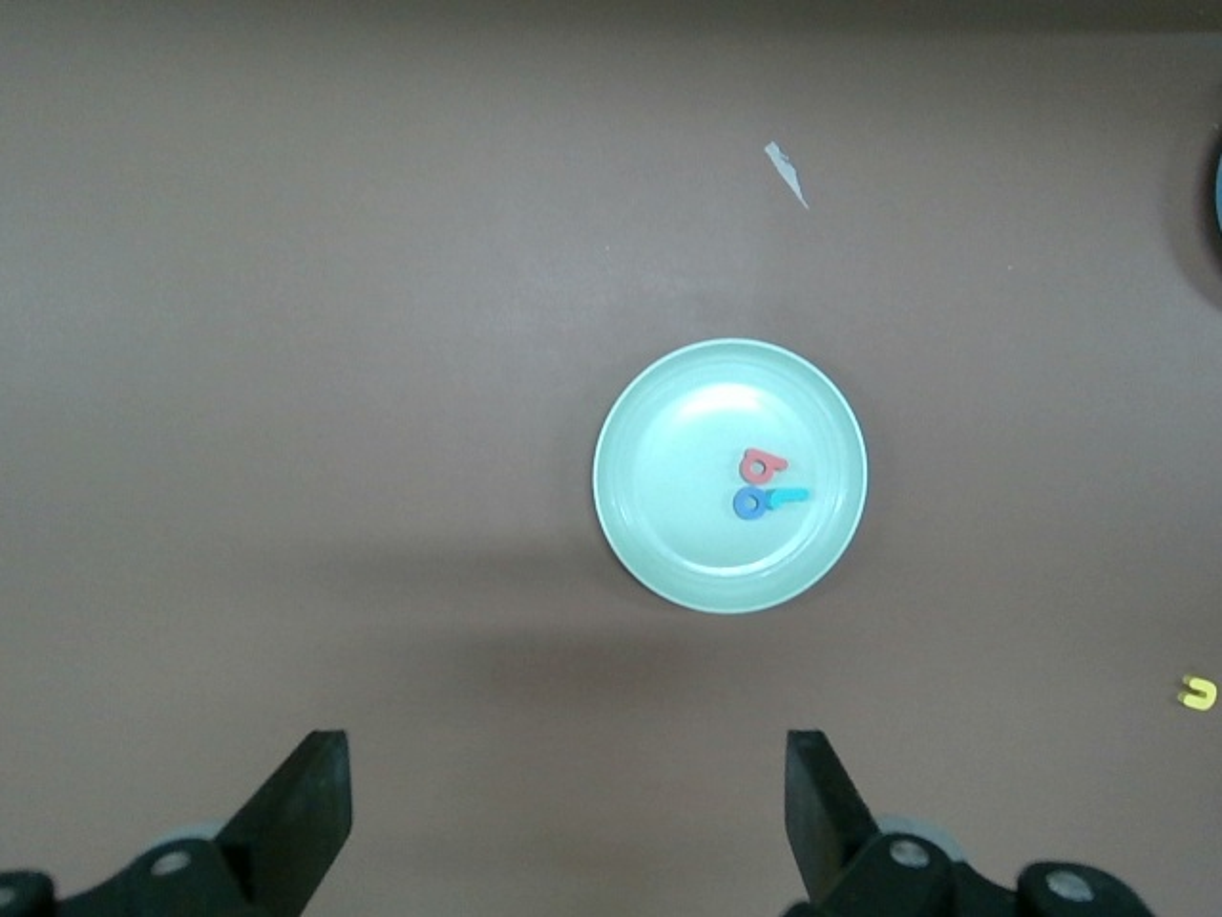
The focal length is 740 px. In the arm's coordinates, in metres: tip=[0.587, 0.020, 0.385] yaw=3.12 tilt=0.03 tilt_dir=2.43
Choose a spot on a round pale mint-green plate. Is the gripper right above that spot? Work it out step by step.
Round pale mint-green plate: at (718, 549)
Spot straight below the gripper: (591, 498)
Offset right in the image ~ 0.095 m
Offset up in the image ~ -0.043 m
Image right, in the arm's axes = (cos(yaw), sin(yaw)) = (cos(3.12), sin(3.12)) = (-1.000, 0.022)
Image up, in the arm's axes = (-sin(yaw), cos(yaw)) = (-0.022, -1.000)
Move = offset right * image right + offset up * image up = 0.095 * (-1.000, 0.022) + (-0.043) * (-0.022, -1.000) = (-0.094, 0.045) m
Goal = tip + move = (0.587, 0.020) + (-0.094, 0.045) = (0.493, 0.065) m
Distance to move = sqrt((-0.094)**2 + 0.045**2) = 0.104 m
Lined up (within 0.02 m)? 0.104 >= 0.02, so no
